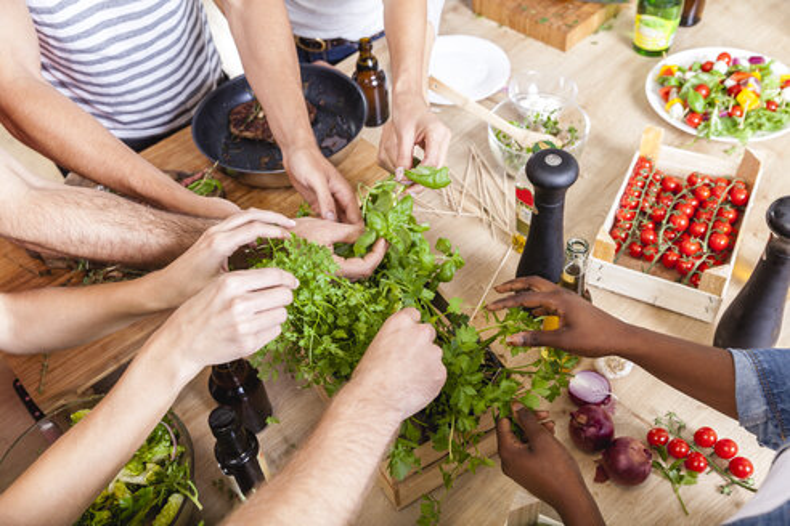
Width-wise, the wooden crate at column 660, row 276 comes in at 20 cm.
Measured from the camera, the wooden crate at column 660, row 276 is 123 cm away.
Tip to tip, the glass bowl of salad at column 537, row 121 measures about 18 cm.
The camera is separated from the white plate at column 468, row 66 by 157 cm.
